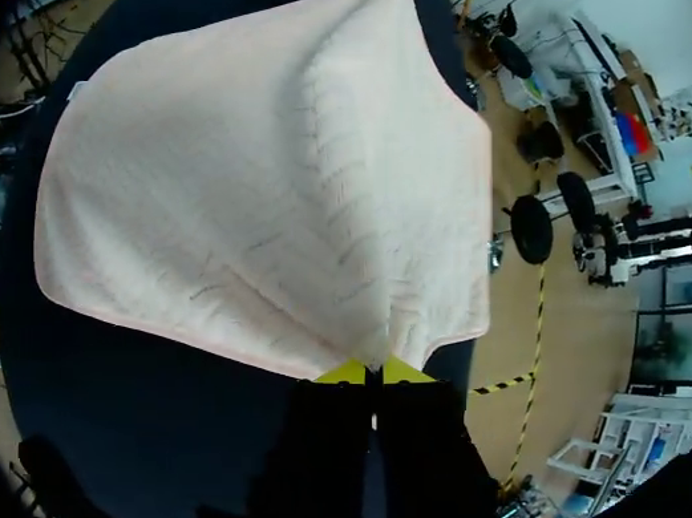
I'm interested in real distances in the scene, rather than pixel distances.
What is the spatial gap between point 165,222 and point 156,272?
3.7cm

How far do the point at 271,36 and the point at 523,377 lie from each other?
6.176 feet

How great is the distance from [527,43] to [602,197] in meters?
1.482

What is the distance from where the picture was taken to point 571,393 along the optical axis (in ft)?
5.087

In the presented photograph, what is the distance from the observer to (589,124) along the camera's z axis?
1667 mm

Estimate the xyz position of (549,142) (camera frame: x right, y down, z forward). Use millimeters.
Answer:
(1271, -754, 1322)

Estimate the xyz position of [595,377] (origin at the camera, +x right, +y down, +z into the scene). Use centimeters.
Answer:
(240.8, 119.9, 173.0)

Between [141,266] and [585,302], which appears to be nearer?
[141,266]

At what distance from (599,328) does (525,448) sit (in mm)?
1436

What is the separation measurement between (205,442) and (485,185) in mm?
479

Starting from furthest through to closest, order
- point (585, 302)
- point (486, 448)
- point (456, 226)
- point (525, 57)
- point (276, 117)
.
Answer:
point (585, 302) → point (486, 448) → point (525, 57) → point (456, 226) → point (276, 117)

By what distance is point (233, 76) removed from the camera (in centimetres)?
19.6

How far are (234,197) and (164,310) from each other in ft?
0.330

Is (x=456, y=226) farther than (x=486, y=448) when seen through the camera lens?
No

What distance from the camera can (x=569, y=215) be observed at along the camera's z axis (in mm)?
1688

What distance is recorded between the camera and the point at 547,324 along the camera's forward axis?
1464 mm

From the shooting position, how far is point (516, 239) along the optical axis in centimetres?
94.5

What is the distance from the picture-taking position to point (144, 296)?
16.8cm

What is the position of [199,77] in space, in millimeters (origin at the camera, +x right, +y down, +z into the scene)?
(-137, -160, 187)

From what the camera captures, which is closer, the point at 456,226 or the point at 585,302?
the point at 456,226

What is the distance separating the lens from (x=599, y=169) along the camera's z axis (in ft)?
6.728

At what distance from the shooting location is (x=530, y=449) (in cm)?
133.9

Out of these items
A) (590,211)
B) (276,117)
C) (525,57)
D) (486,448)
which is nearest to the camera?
(276,117)
